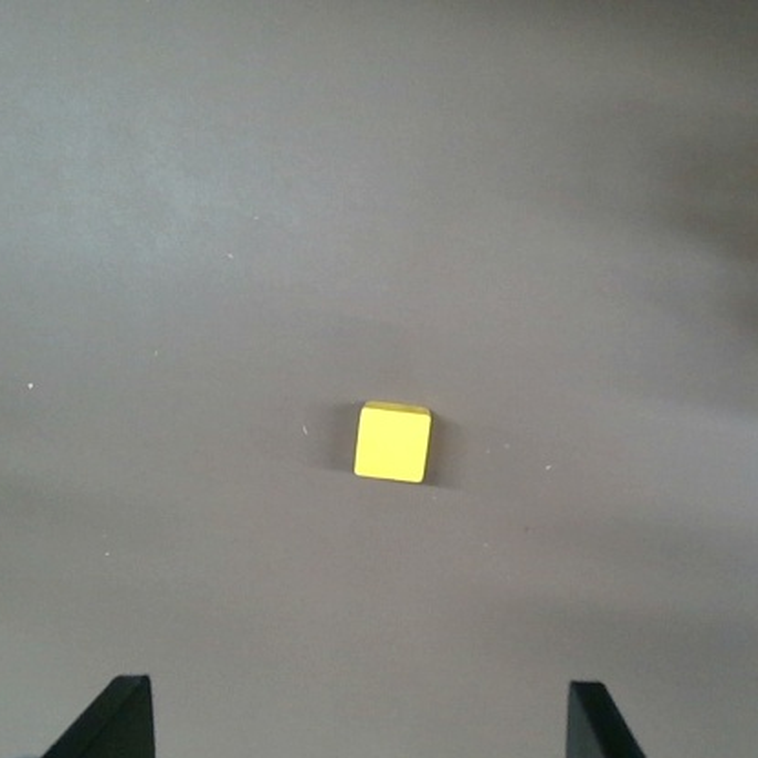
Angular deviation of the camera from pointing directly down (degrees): 6
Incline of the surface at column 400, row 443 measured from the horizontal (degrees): 1
